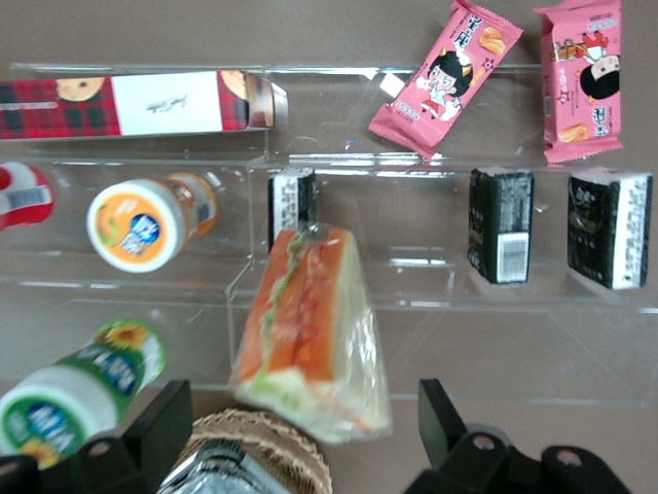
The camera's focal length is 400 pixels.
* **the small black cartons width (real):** 45 mm.
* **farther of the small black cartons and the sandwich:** The small black cartons.
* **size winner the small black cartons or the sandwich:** The sandwich.
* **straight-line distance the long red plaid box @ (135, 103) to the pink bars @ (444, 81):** 227 mm.
